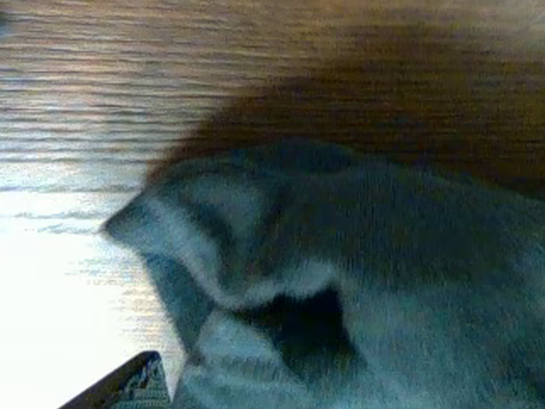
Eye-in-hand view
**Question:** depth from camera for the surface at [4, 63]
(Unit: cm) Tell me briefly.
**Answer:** Estimated at 13 centimetres.

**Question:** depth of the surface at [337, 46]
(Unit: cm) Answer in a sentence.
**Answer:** Its depth is about 12 centimetres.

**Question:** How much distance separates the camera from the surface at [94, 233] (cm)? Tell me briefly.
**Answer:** Estimated at 15 centimetres.

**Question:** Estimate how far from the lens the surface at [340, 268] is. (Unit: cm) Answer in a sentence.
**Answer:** It's about 10 centimetres away.

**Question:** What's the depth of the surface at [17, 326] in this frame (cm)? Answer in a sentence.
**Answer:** It's about 17 centimetres away.

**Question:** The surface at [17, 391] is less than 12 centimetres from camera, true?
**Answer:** no

